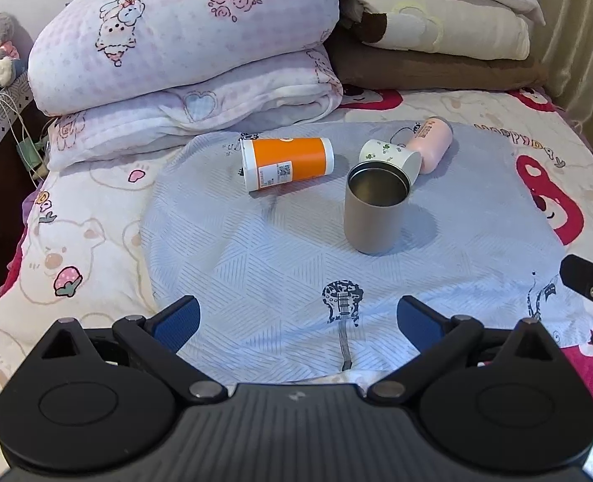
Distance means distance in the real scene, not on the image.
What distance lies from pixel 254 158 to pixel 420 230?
245 millimetres

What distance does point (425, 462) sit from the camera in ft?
0.122

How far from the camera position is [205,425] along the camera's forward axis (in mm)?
47

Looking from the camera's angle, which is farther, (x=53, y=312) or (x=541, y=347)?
(x=53, y=312)

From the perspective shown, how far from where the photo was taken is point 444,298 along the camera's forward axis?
0.349 meters

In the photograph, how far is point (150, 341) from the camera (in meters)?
0.081

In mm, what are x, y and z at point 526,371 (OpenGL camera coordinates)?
(53, -31, -53)

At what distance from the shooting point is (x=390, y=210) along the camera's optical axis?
313 millimetres

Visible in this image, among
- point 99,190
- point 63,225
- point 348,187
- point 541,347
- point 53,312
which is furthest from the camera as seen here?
point 99,190

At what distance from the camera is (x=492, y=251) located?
373 millimetres

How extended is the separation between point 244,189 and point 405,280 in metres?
0.268

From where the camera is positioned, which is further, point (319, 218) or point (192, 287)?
point (319, 218)

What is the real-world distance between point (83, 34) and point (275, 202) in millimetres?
455

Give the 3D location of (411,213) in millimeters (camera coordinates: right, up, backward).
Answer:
(163, 38, -422)

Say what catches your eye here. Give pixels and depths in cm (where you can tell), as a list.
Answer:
- orange cup (287, 164): 41.9 cm
- blue-grey cloth (291, 260): 39.4 cm
- grey metal cup (375, 210): 31.5 cm
- pink cup (431, 143): 43.1 cm
- white paper cup (391, 158)

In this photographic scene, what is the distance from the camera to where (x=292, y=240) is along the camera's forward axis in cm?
41.1

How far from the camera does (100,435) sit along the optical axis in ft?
0.127

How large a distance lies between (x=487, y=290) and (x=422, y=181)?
198 mm
